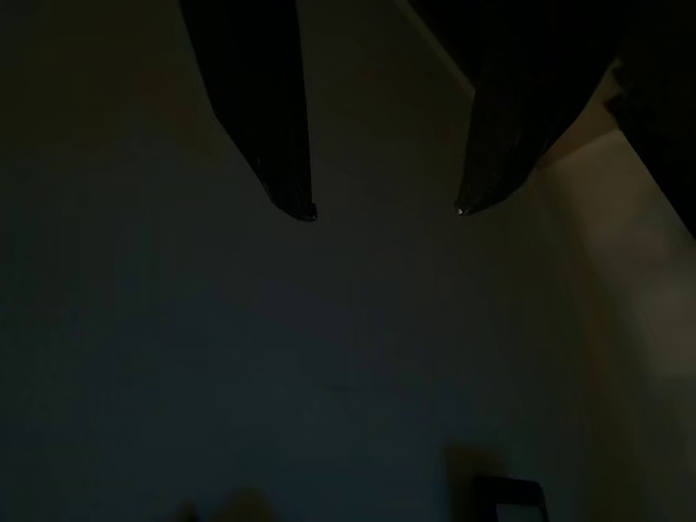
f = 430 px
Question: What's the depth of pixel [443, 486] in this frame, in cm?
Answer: approximately 25.7 cm

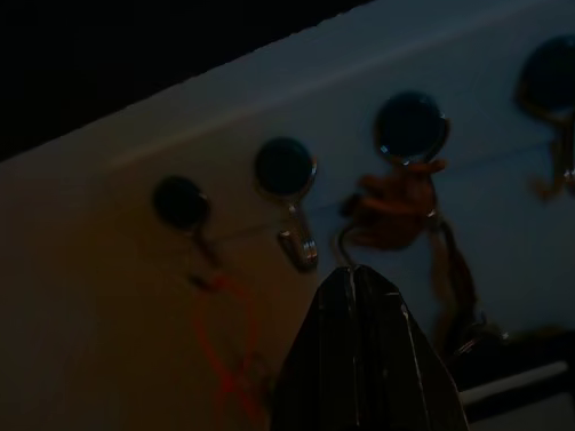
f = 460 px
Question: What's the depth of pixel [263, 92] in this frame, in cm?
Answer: approximately 14.4 cm

